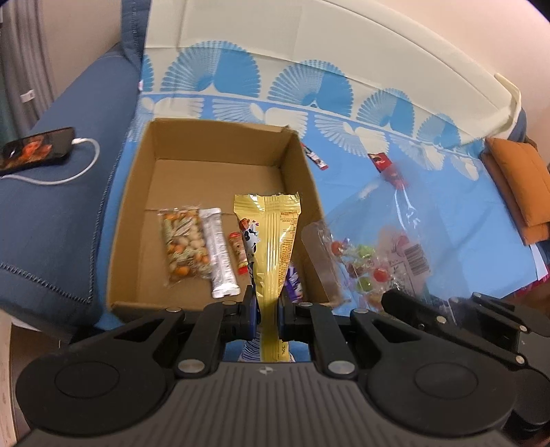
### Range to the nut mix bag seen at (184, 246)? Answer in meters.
That's 0.369m.

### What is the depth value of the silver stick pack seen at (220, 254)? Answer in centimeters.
Roughly 39.1cm from the viewpoint.

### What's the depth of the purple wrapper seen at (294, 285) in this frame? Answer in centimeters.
Close to 36.8cm.

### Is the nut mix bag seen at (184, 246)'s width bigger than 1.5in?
Yes

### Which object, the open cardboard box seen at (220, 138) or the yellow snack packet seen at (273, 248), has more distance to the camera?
That would be the open cardboard box.

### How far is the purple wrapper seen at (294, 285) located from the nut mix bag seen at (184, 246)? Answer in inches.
About 6.8in, straight-line.

